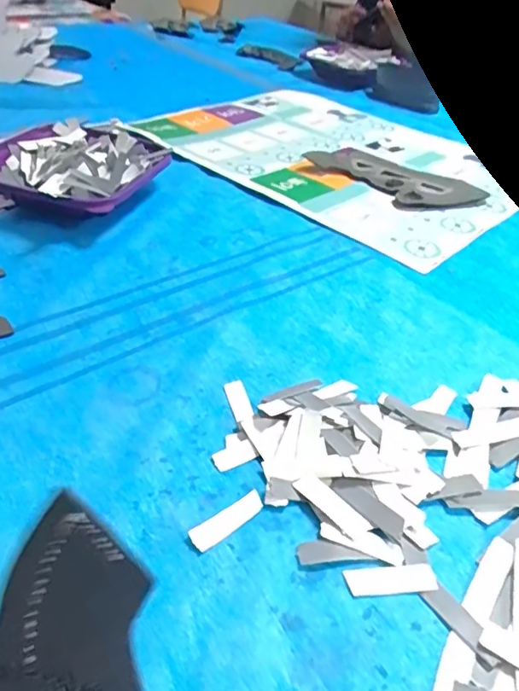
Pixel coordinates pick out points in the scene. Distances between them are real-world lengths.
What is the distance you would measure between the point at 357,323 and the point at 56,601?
0.331 m

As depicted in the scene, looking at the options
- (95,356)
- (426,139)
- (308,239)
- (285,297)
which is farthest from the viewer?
(426,139)

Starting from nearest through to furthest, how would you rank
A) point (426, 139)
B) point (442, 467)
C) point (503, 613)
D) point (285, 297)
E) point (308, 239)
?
1. point (503, 613)
2. point (442, 467)
3. point (285, 297)
4. point (308, 239)
5. point (426, 139)

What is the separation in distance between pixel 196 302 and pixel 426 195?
29.2 cm

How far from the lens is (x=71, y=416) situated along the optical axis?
34.1 cm

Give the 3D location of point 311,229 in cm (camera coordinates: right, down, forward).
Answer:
(5.1, -11.2, 50.7)

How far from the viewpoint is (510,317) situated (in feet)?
1.432

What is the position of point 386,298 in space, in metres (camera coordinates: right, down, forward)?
(0.108, -0.041, 0.447)

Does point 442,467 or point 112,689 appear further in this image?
point 442,467

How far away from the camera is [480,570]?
0.280 metres

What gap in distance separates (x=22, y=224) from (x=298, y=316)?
264 millimetres

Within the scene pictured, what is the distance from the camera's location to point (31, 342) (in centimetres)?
38.5

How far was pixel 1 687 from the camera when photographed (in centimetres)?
12.7

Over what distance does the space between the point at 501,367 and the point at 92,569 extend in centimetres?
34.4

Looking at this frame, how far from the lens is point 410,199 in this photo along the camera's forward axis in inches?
21.70

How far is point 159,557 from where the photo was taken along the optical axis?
28.4 centimetres

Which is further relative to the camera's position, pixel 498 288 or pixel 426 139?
pixel 426 139

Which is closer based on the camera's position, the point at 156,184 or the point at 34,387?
the point at 34,387

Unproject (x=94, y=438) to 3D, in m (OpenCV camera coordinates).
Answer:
(-0.104, 0.059, 0.329)

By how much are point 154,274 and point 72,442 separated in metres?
0.180

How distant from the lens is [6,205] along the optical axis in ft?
1.597

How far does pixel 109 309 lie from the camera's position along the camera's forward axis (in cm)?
41.9

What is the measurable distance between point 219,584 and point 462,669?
0.121 meters
